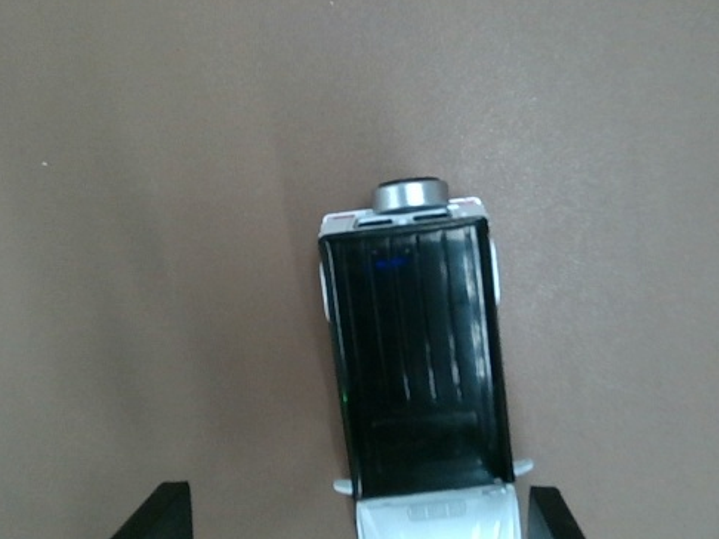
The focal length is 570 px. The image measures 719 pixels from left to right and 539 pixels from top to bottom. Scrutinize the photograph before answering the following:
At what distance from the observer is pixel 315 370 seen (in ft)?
0.65

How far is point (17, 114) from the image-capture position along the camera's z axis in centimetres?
19.8

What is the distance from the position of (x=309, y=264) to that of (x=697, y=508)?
0.16 meters

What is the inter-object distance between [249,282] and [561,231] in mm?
106

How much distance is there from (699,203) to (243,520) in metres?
0.19

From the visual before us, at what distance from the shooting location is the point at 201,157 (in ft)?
0.64

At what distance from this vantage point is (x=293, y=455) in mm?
199

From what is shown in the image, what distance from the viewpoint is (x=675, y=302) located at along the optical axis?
18.7 centimetres

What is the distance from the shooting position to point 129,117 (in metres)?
0.20

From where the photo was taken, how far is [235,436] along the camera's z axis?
200 mm

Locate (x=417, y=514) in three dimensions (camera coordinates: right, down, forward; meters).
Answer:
(0.017, 0.070, 0.161)

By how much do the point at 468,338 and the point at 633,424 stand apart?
0.287ft

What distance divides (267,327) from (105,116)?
0.09 metres

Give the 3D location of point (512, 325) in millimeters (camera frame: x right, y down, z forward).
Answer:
(52, 19, 191)

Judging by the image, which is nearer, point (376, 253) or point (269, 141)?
point (376, 253)

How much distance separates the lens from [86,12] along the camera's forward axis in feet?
0.64

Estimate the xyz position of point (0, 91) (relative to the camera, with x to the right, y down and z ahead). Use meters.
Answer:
(-0.117, -0.058, 0.198)

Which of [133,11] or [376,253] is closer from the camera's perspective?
[376,253]

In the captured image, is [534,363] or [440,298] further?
[534,363]

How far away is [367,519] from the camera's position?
16.3 cm

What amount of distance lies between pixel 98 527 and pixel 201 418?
0.182 ft
